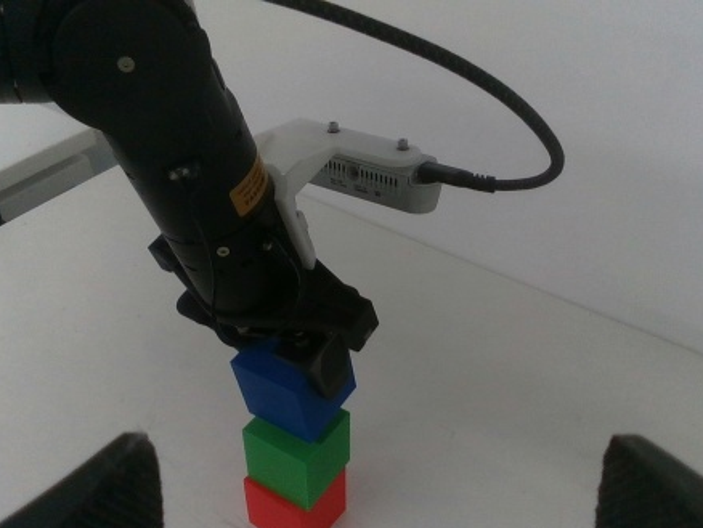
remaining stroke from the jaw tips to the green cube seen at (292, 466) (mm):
277
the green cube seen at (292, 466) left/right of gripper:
left
